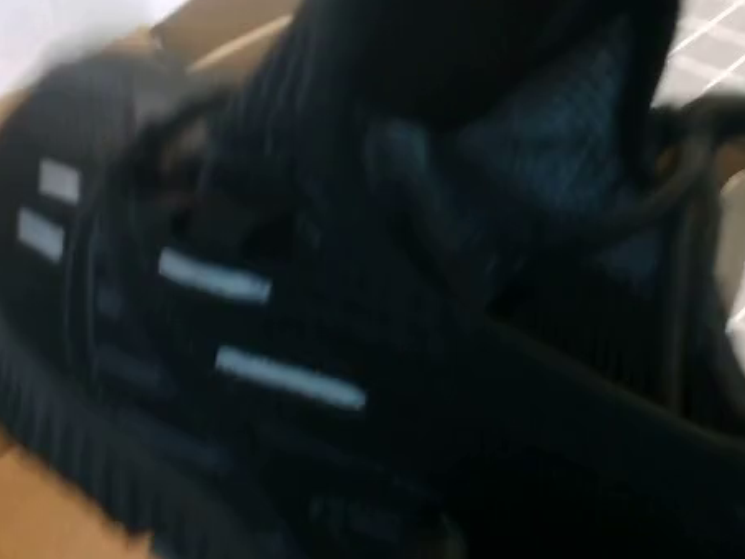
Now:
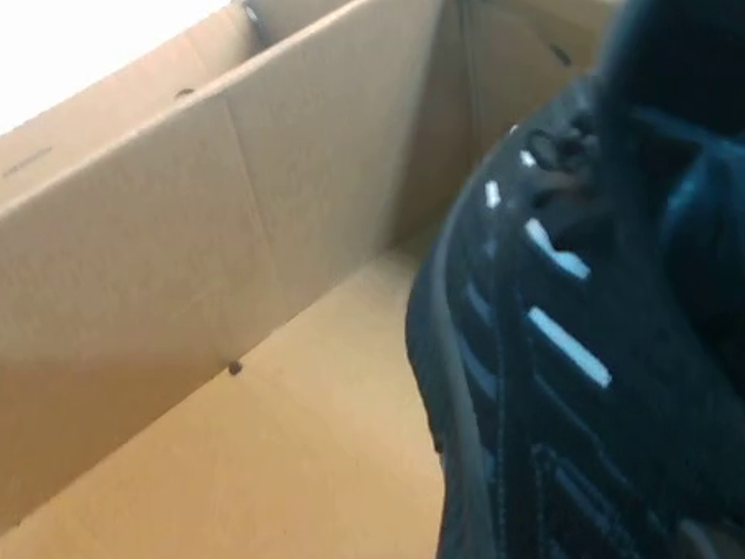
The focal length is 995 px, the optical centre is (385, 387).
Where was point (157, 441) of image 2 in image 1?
hidden
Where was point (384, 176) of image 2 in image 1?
hidden
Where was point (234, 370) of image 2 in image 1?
hidden
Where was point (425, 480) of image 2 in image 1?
hidden
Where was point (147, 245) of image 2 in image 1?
hidden
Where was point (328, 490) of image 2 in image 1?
hidden
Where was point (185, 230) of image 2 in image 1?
hidden
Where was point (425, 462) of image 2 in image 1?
hidden
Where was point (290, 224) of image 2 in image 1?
hidden
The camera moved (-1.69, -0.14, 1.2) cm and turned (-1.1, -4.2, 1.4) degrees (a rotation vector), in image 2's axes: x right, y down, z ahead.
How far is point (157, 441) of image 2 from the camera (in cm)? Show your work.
In image 1: hidden, so can't triangulate
Depth ≈ 42.4 cm
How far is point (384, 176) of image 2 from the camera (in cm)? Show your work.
In image 1: hidden, so can't triangulate
Depth ≈ 45.8 cm
